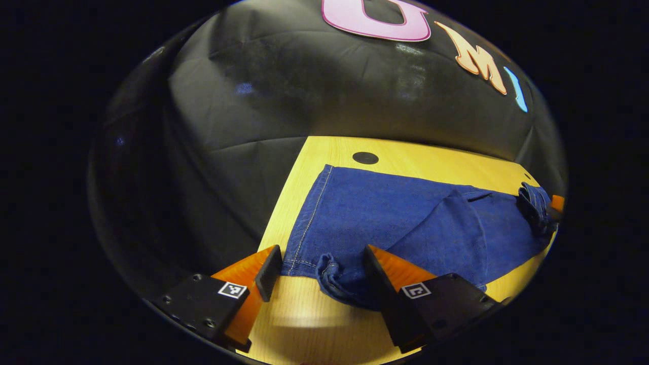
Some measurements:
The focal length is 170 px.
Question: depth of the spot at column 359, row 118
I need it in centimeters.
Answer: 37.1 cm

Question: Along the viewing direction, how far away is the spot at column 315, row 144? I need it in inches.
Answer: 15.3 in

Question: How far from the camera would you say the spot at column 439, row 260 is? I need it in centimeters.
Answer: 12.1 cm

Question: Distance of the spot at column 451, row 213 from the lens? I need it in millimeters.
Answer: 167 mm

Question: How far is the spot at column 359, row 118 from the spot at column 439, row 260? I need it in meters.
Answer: 0.377 m

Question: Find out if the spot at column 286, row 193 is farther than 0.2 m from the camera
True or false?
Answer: True

